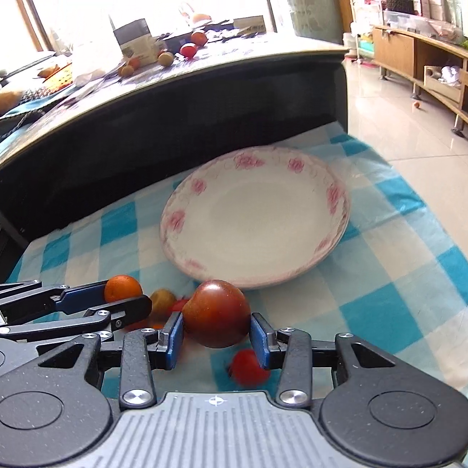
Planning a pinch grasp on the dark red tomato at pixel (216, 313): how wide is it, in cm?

3.5 centimeters wide.

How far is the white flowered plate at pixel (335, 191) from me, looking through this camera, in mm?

Roughly 231 millimeters.

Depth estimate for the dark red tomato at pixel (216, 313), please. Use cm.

Roughly 12.7 centimeters from the viewpoint.

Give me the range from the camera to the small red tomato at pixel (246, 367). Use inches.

Close to 6.7 inches.

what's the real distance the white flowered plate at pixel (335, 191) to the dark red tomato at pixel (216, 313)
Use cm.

17.6 centimeters or so.

